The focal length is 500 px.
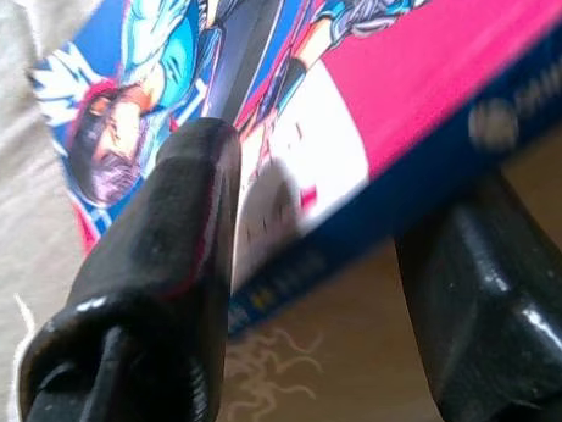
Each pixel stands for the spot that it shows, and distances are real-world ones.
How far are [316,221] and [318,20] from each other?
54mm

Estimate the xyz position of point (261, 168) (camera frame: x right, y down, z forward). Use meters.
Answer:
(-0.004, -0.009, 0.108)

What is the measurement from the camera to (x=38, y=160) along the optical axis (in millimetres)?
207

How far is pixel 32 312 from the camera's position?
0.692 feet

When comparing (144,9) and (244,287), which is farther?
(144,9)

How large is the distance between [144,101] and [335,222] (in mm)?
122

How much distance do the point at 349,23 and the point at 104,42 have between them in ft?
0.45

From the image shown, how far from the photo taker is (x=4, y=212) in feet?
0.72

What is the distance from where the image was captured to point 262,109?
0.12 m

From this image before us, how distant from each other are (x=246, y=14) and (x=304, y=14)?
0.03 meters

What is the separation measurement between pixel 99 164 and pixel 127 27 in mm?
54

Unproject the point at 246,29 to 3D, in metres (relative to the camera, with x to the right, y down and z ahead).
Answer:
(-0.010, -0.054, 0.142)

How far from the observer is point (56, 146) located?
201mm

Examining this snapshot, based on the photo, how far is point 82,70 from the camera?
0.20 metres

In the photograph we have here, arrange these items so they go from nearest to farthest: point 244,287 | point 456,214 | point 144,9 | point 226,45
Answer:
point 456,214 < point 244,287 < point 226,45 < point 144,9

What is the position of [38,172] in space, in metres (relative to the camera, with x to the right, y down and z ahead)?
(-0.101, -0.016, 0.207)

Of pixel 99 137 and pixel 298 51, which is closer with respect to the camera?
pixel 298 51

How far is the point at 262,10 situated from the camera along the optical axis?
139 millimetres

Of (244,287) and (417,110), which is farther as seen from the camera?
(244,287)

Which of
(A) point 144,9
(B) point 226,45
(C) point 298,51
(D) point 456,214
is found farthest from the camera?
(A) point 144,9

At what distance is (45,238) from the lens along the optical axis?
0.20 metres

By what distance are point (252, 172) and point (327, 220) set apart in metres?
0.04

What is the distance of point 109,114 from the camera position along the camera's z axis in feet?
0.62
